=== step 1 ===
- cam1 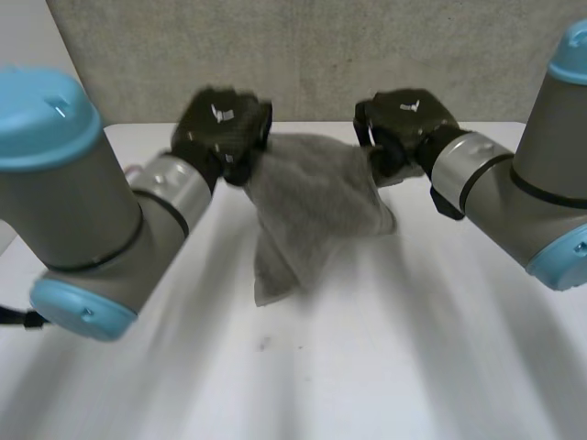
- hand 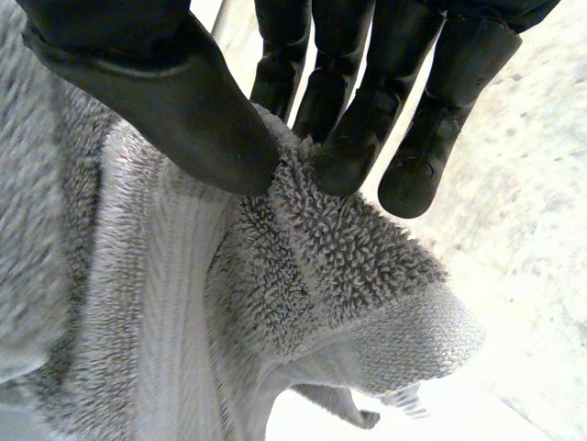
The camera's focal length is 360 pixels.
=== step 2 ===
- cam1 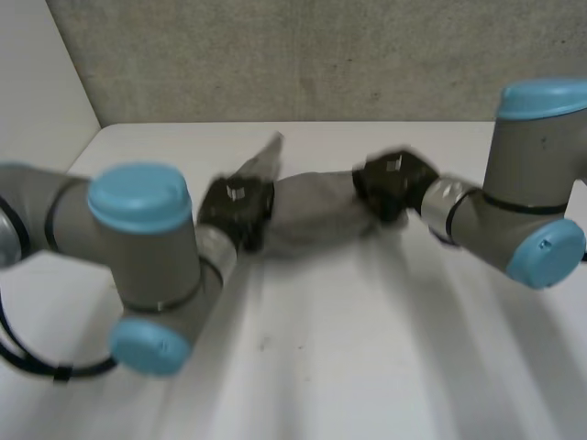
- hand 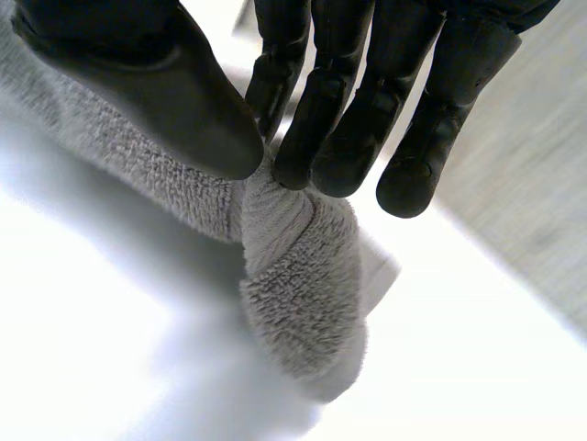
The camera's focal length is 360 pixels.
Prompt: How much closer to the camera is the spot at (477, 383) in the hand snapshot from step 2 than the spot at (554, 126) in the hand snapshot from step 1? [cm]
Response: 18.4 cm

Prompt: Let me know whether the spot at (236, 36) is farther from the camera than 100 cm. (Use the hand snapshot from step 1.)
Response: no

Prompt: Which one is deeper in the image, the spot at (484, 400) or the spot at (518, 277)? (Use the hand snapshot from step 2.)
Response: the spot at (518, 277)

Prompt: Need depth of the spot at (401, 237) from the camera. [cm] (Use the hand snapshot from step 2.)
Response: 47.5 cm

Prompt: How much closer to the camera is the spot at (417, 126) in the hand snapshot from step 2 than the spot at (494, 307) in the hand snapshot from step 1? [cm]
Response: 43.2 cm

